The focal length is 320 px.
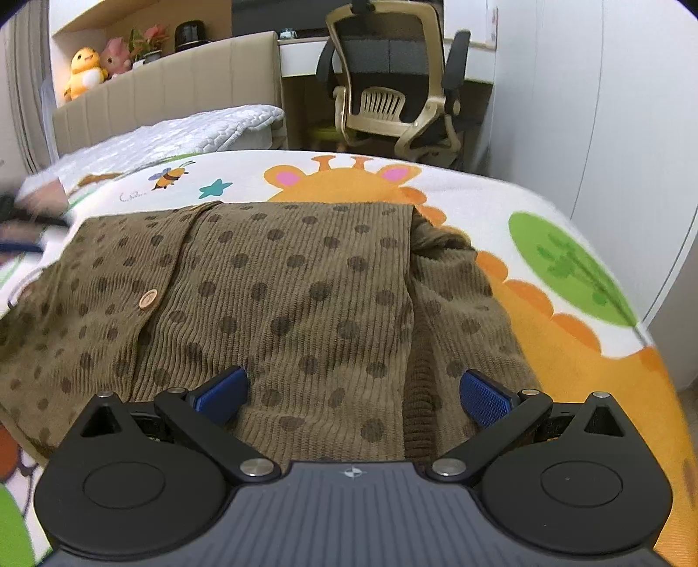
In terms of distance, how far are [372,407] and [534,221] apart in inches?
10.48

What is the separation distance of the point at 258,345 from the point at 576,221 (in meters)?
0.872

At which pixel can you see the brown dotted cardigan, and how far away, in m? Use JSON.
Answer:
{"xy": [283, 297], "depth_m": 0.154}

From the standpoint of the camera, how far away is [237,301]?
0.155 m

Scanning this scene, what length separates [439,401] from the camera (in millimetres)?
135

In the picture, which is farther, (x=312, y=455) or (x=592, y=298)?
(x=592, y=298)

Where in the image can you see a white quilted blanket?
(183,134)

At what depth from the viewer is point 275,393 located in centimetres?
13.2

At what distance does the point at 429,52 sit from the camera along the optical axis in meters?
0.785

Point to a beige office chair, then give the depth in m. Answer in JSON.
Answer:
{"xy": [392, 100], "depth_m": 0.992}

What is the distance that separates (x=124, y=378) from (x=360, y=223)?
0.522 ft

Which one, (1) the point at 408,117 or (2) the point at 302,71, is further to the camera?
(2) the point at 302,71

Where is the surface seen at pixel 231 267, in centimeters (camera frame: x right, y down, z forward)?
(-6.5, -1.6, 16.7)

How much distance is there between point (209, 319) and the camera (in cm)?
15.1

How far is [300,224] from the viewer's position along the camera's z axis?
184mm

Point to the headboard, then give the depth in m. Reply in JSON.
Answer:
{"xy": [174, 95], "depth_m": 1.103}

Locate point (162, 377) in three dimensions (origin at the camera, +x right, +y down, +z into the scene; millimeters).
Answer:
(-95, 40, 139)

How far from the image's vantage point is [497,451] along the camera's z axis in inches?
2.37

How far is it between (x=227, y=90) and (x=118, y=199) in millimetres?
1070

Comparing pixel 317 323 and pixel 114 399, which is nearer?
pixel 114 399

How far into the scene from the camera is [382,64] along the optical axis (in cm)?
106.7

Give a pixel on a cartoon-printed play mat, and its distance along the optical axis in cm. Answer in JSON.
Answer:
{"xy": [501, 196], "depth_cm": 32.2}
